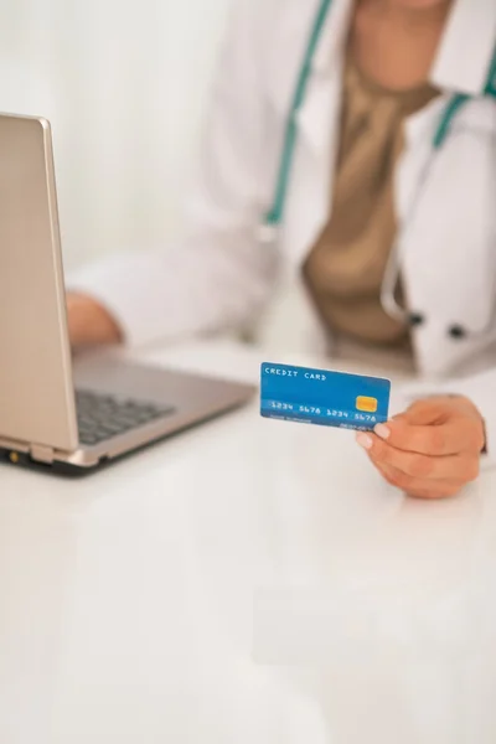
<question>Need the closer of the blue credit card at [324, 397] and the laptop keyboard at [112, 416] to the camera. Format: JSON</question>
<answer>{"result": "blue credit card"}</answer>
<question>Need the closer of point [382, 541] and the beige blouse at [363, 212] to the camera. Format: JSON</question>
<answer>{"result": "point [382, 541]"}</answer>
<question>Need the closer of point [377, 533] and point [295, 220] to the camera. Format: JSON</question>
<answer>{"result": "point [377, 533]"}</answer>
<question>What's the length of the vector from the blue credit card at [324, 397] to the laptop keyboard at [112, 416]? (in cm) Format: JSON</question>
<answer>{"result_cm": 24.9}</answer>
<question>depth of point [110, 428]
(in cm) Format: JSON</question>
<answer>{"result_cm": 114.7}</answer>
